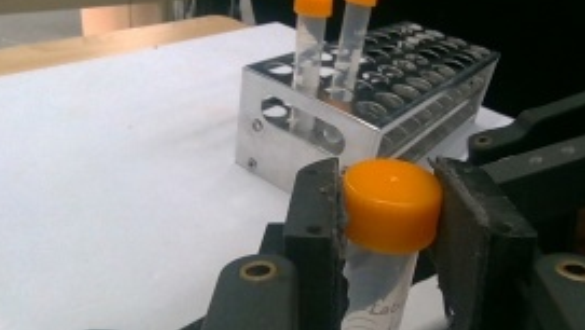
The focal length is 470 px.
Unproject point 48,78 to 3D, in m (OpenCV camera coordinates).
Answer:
(-0.199, -0.070, 0.410)

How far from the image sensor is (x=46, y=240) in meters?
0.258

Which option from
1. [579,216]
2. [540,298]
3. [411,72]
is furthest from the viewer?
[411,72]

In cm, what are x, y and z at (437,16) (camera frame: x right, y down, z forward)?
(33.8, -34.7, 108.3)

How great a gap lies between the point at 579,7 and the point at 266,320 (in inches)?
40.30

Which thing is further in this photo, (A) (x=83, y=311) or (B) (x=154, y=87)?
(B) (x=154, y=87)

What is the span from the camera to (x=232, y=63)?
1.639ft

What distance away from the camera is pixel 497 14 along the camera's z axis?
0.980 meters

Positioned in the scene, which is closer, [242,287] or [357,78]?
[242,287]

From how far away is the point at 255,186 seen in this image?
12.76 inches

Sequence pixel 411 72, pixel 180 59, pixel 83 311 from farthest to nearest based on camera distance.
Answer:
pixel 180 59, pixel 411 72, pixel 83 311

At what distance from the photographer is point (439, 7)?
107.3 cm

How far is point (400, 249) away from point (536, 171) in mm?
64

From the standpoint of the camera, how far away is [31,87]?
394 millimetres

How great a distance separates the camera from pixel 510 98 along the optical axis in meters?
1.013

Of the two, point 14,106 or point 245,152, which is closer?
point 245,152

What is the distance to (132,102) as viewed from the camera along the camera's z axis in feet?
1.304

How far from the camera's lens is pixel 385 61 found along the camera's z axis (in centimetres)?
35.6

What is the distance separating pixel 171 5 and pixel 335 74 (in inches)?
65.13

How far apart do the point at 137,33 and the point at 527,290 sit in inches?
22.94

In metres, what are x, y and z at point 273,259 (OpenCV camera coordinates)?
(-0.003, 0.015, 0.074)

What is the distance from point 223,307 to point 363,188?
4.4 cm

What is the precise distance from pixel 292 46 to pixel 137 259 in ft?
1.243
